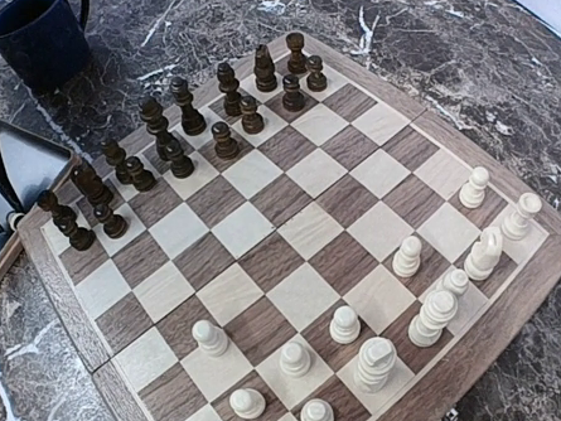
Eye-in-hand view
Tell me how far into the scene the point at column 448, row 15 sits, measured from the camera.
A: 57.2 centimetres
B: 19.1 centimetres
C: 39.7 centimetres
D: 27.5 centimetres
C: 39.7 centimetres

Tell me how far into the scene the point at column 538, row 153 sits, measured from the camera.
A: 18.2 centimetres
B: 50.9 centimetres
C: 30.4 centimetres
C: 30.4 centimetres

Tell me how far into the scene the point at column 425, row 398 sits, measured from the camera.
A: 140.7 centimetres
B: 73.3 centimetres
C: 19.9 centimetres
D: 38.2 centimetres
C: 19.9 centimetres

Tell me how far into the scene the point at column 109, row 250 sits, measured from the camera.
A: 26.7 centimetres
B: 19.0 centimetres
A: 26.7 centimetres

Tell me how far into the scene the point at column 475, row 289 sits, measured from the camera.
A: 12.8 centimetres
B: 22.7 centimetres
B: 22.7 centimetres

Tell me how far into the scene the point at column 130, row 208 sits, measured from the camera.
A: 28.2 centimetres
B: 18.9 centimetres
A: 28.2 centimetres

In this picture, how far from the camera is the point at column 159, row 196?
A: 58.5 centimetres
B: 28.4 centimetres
B: 28.4 centimetres

